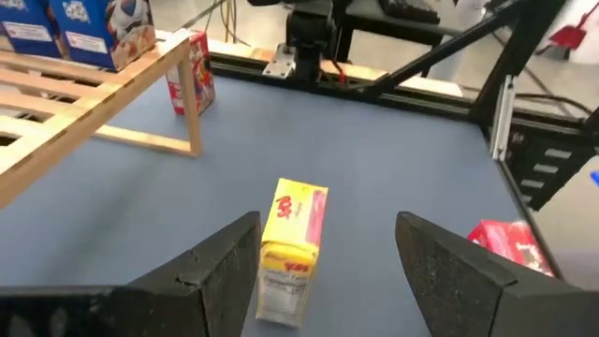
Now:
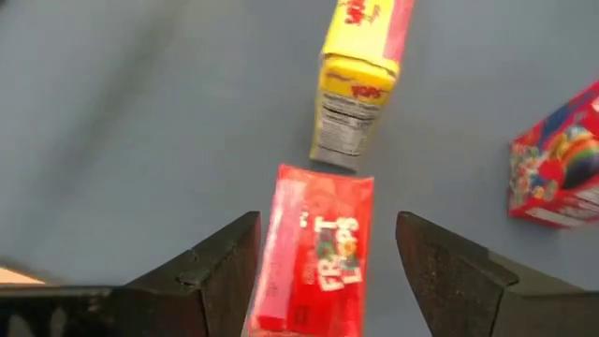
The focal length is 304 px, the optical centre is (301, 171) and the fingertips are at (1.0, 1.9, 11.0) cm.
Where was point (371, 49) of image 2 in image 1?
[297, 236]
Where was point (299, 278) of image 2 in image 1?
out of view
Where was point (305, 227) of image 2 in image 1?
out of view
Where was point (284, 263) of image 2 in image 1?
out of view
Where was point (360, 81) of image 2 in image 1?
[291, 260]
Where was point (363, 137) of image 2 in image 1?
[298, 299]
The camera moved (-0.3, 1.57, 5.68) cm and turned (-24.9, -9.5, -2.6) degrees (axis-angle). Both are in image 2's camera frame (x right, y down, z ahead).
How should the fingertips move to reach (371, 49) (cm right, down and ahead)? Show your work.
Match in image 1: (297, 236)
Lens distortion: small
With the camera's turn undone = (297, 236) rotated by (24.9, 9.5, 2.6) degrees = (349, 102)
Shift in y = 102 − 49 = 53 px
Pixels from centre = 102 − 171 = -69 px
Depth = (focal length × move down − pixels from centre × move ahead) / shift = (304 × 1.57 − (-69) × 5.68) / 53 = (477.28 − (-391.92)) / 53 = 869.2 / 53 = 16.4 cm
Right of the camera = (x − centre x) × depth / focal length = (371 − 301) × 16.4 / 304 = 3.8 cm
Down from the camera = (y − centre y) × depth / focal length = (49 − 171) × 16.4 / 304 = -6.6 cm
From the fingertips = (right, down, depth) − fingertips = (3.8, -6.6, 16.4) − (1.0, 1.9, 11.0) = (2.8, -8.5, 5.4) cm
Between the fingers? no
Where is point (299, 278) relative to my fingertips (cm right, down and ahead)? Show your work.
Match in image 1: out of view, so can't triangulate
Estimated depth ≈ 12.1 cm
Right of the camera = (x − centre x) × depth / focal length = (299 − 301) × 12.1 / 304 = -0.1 cm
Down from the camera = (y − centre y) × depth / focal length = (278 − 171) × 12.1 / 304 = 4.3 cm
From the fingertips = (right, down, depth) − fingertips = (-0.1, 4.3, 12.1) − (1.0, 1.9, 11.0) = (-1.1, 2.4, 1.1) cm
Between the fingers? no
